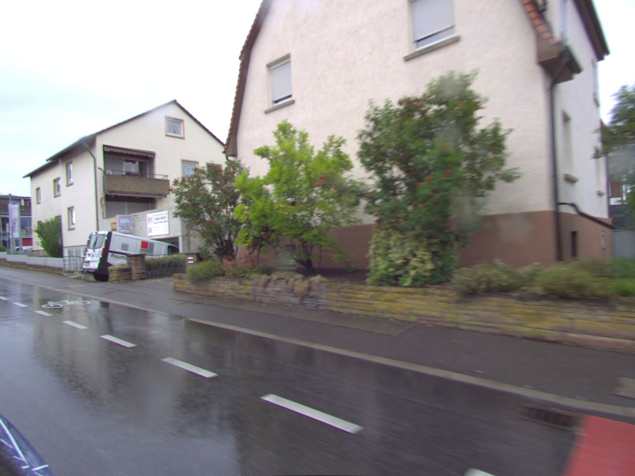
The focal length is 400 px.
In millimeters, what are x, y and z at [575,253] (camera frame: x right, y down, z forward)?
(3891, 226, 5918)

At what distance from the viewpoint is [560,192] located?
278 inches

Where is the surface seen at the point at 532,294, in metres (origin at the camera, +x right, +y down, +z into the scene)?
(2.78, 0.71, 5.07)

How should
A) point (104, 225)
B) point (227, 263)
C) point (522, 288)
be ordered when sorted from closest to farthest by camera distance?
point (522, 288)
point (227, 263)
point (104, 225)

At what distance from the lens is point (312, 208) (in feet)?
26.4

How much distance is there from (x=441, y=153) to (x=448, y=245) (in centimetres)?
196

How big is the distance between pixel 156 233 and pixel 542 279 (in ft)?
52.6

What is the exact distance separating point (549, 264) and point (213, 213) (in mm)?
7631

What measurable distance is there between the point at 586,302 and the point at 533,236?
2.68m

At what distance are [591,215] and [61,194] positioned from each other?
2994 centimetres

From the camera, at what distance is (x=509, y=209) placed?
7486 millimetres

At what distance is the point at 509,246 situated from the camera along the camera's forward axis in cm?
748

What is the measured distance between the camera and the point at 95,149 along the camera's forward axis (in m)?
22.6

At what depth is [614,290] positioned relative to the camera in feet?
15.0

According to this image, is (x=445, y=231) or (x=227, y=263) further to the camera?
(x=227, y=263)

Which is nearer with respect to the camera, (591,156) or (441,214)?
(441,214)

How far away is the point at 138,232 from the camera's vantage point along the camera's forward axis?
19.1 m

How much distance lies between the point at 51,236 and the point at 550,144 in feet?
98.0

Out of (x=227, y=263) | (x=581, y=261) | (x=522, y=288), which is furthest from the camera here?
(x=227, y=263)

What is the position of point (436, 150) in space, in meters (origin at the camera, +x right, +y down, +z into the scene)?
(1.92, -1.36, 6.35)

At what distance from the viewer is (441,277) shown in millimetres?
6540

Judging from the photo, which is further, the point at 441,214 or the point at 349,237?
the point at 349,237

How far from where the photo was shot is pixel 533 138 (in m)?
7.23
